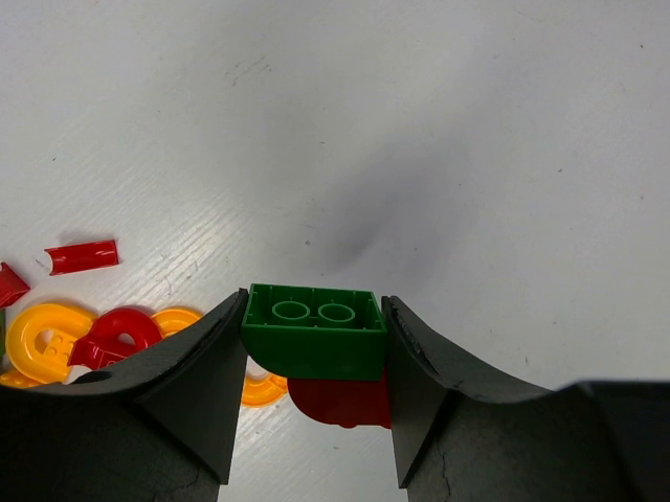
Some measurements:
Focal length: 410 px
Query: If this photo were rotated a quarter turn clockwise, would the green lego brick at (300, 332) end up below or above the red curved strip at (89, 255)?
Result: Below
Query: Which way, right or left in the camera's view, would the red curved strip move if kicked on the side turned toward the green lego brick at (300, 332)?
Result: Left
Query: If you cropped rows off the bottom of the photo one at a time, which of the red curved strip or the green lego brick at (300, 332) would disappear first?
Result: The green lego brick
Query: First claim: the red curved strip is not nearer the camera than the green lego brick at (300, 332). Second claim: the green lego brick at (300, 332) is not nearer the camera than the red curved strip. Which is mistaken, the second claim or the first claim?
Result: The second claim
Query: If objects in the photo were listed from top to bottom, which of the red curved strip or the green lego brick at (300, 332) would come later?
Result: The green lego brick
